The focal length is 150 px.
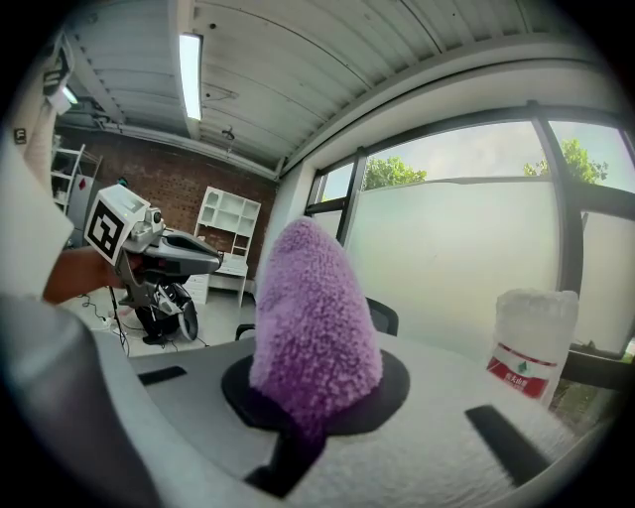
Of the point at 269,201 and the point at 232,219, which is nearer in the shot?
the point at 232,219

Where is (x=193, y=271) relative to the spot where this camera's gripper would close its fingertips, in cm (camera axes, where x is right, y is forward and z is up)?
(-15.8, 5.5, 2.2)

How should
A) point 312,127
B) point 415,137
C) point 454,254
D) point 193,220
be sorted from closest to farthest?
point 454,254, point 415,137, point 312,127, point 193,220

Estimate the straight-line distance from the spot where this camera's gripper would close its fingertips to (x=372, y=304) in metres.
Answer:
0.454

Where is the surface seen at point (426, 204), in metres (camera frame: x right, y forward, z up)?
(0.788, 0.941, 0.319)

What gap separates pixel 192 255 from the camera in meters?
0.165

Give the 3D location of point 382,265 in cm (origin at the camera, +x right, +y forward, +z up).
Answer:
(52.3, 117.5, -14.3)

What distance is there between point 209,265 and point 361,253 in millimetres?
1329

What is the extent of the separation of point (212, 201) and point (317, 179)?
1902 millimetres

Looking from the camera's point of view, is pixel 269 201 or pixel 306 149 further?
pixel 269 201

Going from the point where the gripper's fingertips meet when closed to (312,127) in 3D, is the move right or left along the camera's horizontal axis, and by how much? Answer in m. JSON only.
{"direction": "left", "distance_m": 0.093}

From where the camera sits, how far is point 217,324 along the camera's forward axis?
166.3 cm

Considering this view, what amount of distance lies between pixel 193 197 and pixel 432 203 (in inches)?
140.03

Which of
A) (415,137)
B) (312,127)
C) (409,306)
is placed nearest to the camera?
(409,306)

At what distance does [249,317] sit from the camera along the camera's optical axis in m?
2.186

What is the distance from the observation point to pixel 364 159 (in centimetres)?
156.7

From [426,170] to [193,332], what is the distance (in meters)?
2.777

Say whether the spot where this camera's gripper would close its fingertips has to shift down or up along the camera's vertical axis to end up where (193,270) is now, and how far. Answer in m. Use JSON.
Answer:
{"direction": "up", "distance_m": 0.024}

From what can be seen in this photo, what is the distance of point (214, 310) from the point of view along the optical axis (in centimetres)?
198.8

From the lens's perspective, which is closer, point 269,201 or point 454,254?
point 454,254

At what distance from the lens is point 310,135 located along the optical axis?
1938mm

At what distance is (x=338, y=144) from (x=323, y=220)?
1.014 m

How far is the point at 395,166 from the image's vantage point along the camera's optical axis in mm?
1238

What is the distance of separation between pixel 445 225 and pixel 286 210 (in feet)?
6.806

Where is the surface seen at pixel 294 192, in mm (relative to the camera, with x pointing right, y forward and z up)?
(-387, 2213, 854)

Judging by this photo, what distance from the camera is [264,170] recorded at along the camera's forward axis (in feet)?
8.416

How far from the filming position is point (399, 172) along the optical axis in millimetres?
1191
